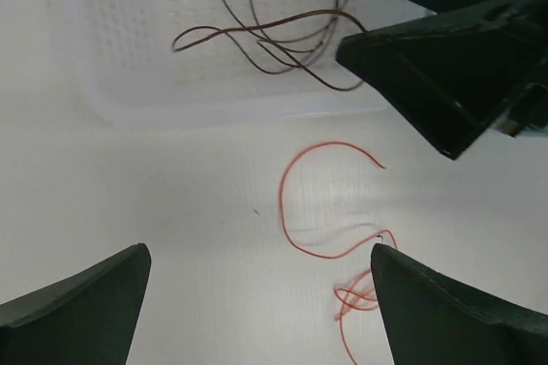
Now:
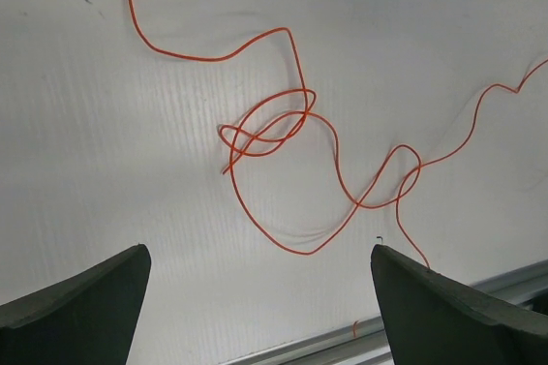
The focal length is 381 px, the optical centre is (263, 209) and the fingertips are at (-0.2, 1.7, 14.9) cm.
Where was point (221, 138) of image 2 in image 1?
[336, 296]
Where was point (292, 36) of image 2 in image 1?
[393, 235]
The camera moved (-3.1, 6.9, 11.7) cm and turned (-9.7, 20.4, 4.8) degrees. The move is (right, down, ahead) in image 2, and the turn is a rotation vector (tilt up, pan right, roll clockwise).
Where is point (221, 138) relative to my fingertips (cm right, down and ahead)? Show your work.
Match in image 1: (336, 296)
Lens distortion: small
Corrected for the turn = (336, 296) rotated by (9.7, -20.4, -4.8) degrees = (203, 229)
Shift in y = 229 − 138 = 91 px
Pixels from centre = 229 − 209 = 20 px
Depth = (focal length × move down − pixels from centre × move ahead) / shift = (381 × 6.9 − 20 × 11.7) / 91 = (2628.9 − 234) / 91 = 2394.9 / 91 = 26.3 cm
Right of the camera = (x − centre x) × depth / focal length = (221 − 263) × 26.3 / 381 = -2.9 cm
Down from the camera = (y − centre y) × depth / focal length = (138 − 209) × 26.3 / 381 = -4.9 cm
From the fingertips = (right, down, depth) − fingertips = (-2.9, -4.9, 26.3) − (-0.2, 1.7, 14.9) = (-2.7, -6.6, 11.4) cm
Between the fingers? no
